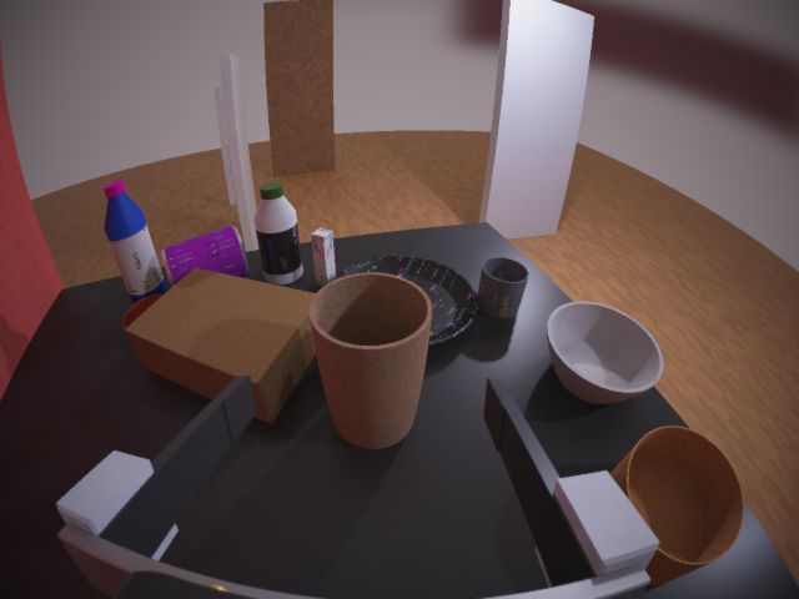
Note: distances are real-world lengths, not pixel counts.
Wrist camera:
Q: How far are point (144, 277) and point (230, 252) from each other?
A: Approx. 136 millimetres.
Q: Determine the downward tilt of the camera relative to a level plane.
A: Approx. 37°.
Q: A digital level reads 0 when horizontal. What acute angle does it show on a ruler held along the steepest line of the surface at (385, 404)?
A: Approx. 88°.
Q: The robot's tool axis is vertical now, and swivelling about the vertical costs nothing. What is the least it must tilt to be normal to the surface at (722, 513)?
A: Approx. 90°.
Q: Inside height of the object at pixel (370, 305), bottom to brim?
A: Approx. 121 millimetres.
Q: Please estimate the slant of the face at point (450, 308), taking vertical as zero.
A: Approx. 88°.
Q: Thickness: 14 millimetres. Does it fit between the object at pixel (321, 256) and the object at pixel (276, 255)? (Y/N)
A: Y.
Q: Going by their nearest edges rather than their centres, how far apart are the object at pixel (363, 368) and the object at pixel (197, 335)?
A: Approx. 43 millimetres.
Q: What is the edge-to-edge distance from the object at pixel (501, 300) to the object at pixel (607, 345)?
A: Approx. 53 millimetres.
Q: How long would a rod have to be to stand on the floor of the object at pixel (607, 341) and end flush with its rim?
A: Approx. 40 millimetres.
